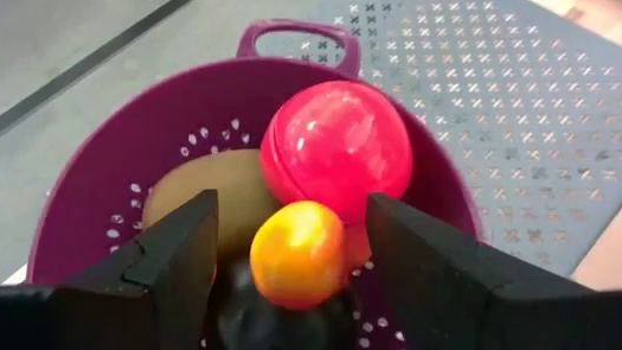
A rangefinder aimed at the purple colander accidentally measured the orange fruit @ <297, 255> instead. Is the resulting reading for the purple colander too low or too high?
Too low.
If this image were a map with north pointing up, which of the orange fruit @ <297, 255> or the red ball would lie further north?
The red ball.
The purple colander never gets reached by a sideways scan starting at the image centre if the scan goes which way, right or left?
Right.
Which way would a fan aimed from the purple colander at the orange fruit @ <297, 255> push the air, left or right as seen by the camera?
Right.
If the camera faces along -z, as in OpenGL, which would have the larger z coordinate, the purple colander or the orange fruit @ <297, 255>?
The orange fruit.
